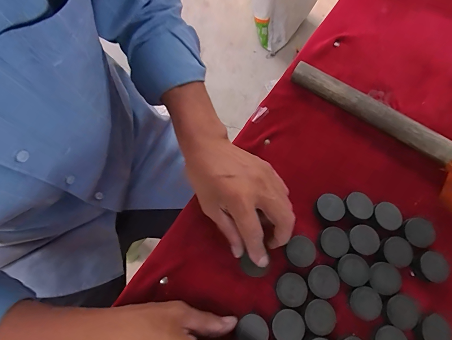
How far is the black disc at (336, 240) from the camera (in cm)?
30.9
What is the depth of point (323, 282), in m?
0.29
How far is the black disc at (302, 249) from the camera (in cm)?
30.5
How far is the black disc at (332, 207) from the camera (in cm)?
32.3
